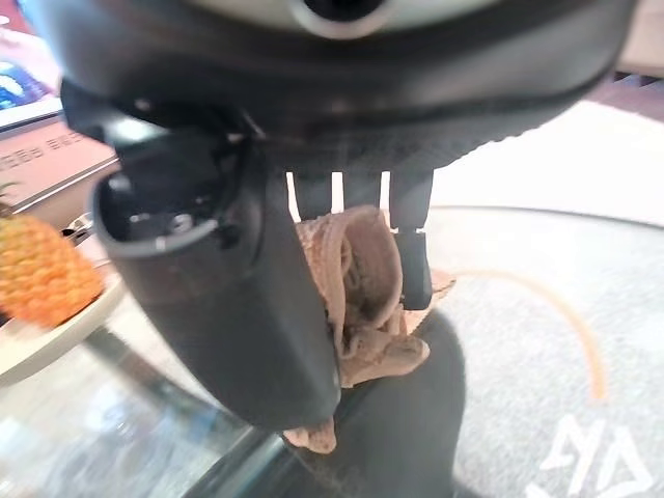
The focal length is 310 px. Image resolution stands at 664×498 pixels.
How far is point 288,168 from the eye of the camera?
65 millimetres

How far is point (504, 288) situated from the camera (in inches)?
6.18

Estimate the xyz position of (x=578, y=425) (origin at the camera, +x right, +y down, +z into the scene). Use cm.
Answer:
(7.9, 5.4, 10.0)

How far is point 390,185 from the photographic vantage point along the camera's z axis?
0.343ft

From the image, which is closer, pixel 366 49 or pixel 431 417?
pixel 366 49

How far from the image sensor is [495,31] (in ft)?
0.134

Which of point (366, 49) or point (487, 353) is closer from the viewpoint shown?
point (366, 49)

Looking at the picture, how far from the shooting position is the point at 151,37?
41 millimetres

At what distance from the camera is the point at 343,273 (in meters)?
0.101

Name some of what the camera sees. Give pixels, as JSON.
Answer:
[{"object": "cloth", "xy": [357, 280]}, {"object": "pineapple", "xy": [44, 272]}]

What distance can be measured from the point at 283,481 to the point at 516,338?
11.4 centimetres

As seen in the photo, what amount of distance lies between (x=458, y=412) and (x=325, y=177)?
0.101m

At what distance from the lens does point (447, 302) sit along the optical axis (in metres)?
0.167

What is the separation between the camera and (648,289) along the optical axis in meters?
0.123

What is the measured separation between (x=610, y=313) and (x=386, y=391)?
95 millimetres

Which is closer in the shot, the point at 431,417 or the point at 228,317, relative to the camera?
the point at 228,317

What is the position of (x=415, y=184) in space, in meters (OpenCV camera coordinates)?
(0.027, -0.024, 0.100)

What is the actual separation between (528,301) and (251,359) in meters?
0.133
